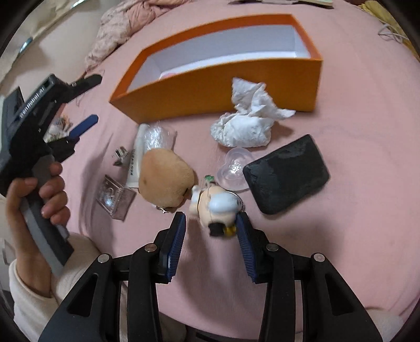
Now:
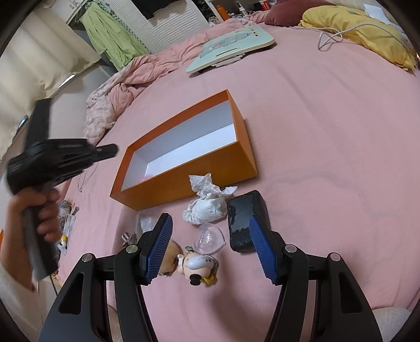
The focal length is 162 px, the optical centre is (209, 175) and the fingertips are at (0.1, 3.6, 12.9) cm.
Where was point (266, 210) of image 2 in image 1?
[318, 155]
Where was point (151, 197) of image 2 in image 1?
[166, 104]
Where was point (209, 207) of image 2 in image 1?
[253, 126]
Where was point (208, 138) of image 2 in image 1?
[260, 55]
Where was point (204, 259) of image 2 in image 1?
[235, 201]
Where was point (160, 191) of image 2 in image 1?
[181, 97]
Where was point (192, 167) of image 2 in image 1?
[239, 71]
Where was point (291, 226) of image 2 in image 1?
[342, 184]
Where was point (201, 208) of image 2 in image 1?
[241, 125]
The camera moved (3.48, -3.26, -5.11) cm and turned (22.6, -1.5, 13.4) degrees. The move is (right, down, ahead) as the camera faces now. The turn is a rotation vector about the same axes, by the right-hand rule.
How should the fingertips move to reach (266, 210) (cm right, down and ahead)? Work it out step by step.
Same point in image 1: (318, 155)
Lens distortion: too large to triangulate
Depth ≈ 16.5 cm
Right of the camera ≈ 6.1 cm
Down from the camera ≈ 3.7 cm
Offset = (right, down, depth) - fingertips = (6.1, 3.7, 16.5) - (0.1, 3.6, 12.9) = (6.0, 0.1, 3.6) cm
Would closing now pinch that exact spot? no
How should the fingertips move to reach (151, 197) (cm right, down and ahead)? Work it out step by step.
Same point in image 1: (166, 104)
Lens distortion: too large to triangulate
Depth ≈ 23.6 cm
Right of the camera ≈ -8.9 cm
Down from the camera ≈ 3.3 cm
Offset = (right, down, depth) - fingertips = (-8.9, 3.3, 23.6) - (0.1, 3.6, 12.9) = (-9.0, -0.3, 10.7) cm
Would closing now pinch that exact spot? no
